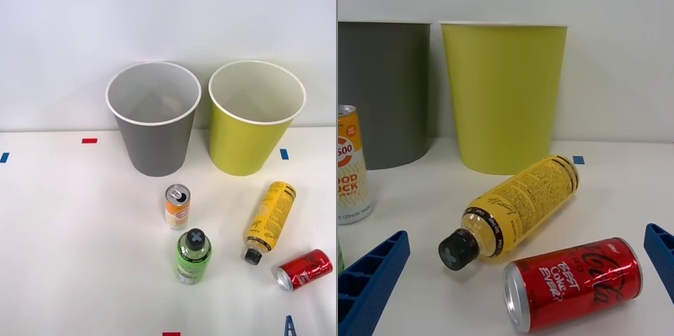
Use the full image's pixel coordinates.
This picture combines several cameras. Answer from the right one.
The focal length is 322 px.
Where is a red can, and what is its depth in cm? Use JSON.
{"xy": [572, 283], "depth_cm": 24.0}
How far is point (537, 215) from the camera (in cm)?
34.3
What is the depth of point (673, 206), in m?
0.437
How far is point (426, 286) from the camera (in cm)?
29.3
